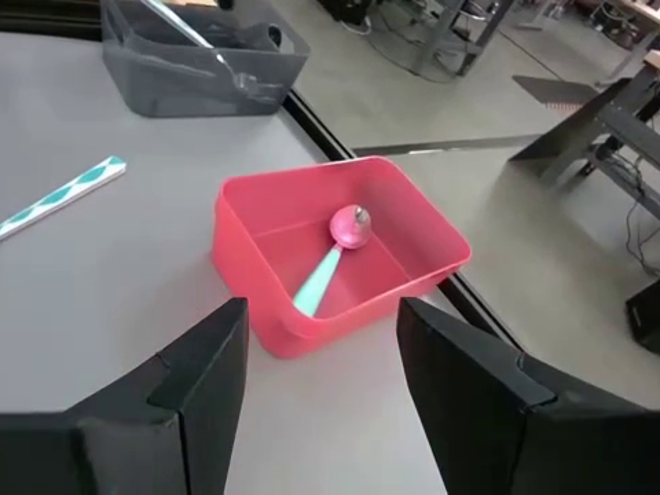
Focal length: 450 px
Prompt: lateral delta fingertips to the pink bin @ x=277, y=206
Response: 2cm to the left

Prompt: lateral delta fingertips to the grey bin @ x=171, y=76
Response: 12cm to the left

Prompt: would 16cm of forward travel leave the gripper short of the grey bin @ x=171, y=76
(Y/N)
Response: Y

Prompt: what's the forward distance to the pink bin @ x=277, y=206 from the fingertips along the gripper's axis
Response: Roughly 26cm

